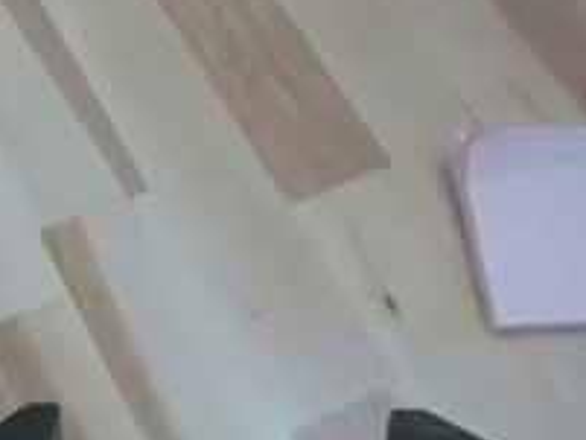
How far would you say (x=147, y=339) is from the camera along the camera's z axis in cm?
31.0

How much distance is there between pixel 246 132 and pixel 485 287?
10.3 cm

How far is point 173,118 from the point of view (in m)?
0.358

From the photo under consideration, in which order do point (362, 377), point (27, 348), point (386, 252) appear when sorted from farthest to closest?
point (386, 252), point (362, 377), point (27, 348)

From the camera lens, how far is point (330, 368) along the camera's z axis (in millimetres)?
321

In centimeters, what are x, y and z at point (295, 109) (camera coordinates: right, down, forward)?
(-0.1, -4.2, 37.3)

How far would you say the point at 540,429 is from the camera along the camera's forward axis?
32.9 cm

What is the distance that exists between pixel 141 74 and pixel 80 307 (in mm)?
103

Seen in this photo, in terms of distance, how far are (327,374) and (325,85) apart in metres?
0.122

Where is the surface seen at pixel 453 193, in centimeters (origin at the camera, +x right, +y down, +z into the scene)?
(5.8, -0.9, 37.0)

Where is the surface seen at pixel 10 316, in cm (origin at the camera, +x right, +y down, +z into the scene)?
(-9.4, 3.2, 30.2)

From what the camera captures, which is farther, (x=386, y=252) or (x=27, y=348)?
(x=386, y=252)

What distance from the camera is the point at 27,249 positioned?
0.316 meters

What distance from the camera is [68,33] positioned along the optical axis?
36.7 centimetres

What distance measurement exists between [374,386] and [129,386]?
82 millimetres

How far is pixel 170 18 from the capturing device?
0.382 meters

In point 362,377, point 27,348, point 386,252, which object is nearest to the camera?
point 27,348

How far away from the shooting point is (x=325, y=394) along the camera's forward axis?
315 millimetres

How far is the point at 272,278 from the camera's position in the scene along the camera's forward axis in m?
0.333

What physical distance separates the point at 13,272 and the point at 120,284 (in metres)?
0.037

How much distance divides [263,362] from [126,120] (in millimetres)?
106

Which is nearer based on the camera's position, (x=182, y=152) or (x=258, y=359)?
(x=258, y=359)

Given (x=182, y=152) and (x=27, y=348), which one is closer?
(x=27, y=348)
